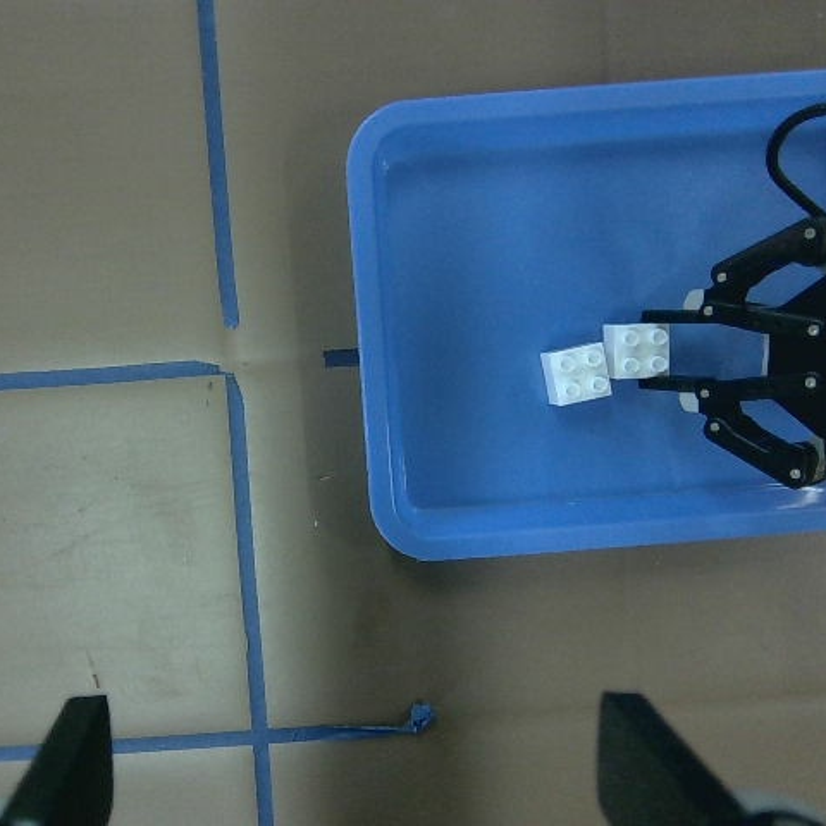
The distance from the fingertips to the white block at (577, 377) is 35.7 centimetres.
